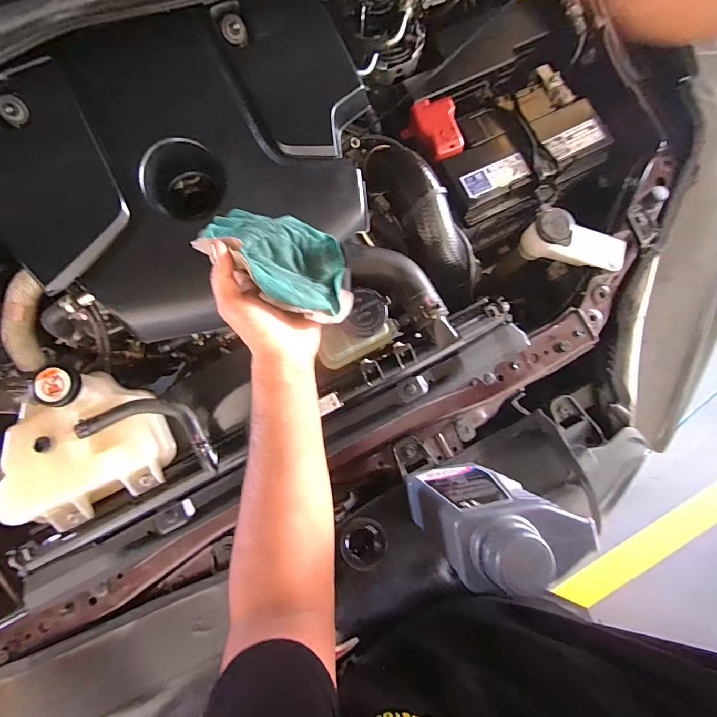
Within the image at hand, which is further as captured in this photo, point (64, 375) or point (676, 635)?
point (676, 635)

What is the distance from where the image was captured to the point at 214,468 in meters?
0.470

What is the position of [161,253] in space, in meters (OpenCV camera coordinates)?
(-0.244, -0.130, 0.466)

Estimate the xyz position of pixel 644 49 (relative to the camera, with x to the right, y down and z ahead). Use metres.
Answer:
(0.423, -0.458, 0.566)

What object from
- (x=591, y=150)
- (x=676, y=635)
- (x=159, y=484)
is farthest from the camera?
(x=676, y=635)

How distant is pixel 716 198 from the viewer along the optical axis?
1.766 ft

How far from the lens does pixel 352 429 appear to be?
0.512 m

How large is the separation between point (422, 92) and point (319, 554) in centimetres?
69.2

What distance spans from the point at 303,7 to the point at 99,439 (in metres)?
0.605

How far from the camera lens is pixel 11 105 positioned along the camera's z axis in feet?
1.455

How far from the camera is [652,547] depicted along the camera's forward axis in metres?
1.528

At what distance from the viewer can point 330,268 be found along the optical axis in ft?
1.383

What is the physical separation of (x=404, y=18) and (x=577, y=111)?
0.324m

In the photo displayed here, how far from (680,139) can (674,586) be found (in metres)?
1.755

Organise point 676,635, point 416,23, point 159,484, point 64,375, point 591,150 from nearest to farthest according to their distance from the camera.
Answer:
point 64,375 → point 159,484 → point 416,23 → point 591,150 → point 676,635

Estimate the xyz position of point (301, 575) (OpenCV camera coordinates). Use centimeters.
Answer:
(-5.0, 19.0, 33.5)

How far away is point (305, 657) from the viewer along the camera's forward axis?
11.75 inches

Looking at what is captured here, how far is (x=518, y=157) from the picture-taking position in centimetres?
59.3

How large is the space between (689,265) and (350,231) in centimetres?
47.9

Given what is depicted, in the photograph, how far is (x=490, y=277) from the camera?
72.6cm

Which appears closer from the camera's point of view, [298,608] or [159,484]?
[298,608]

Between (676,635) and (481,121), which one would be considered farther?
(676,635)

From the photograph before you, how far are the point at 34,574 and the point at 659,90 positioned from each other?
1068 mm
